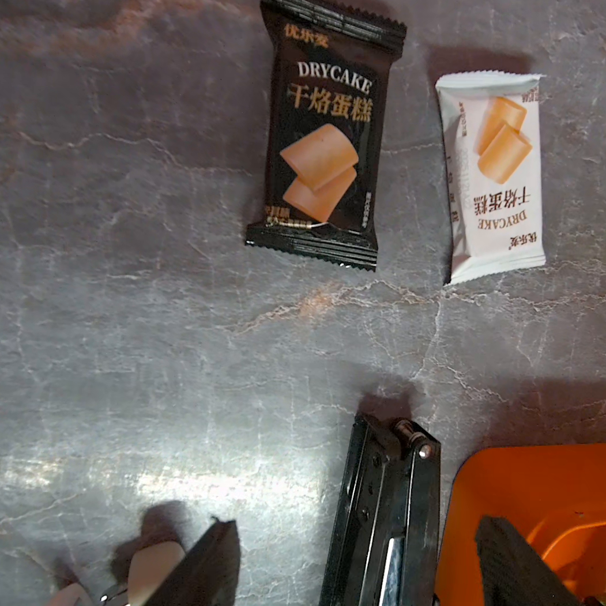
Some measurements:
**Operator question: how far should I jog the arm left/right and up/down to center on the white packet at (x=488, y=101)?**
right: 2.1 in, up: 3.6 in

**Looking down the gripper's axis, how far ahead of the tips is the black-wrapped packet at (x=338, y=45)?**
4.0 in

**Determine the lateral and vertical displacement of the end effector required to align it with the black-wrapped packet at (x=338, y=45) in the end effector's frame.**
left: 0.3 in, up: 4.2 in

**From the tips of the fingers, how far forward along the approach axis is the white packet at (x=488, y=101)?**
4.8 in

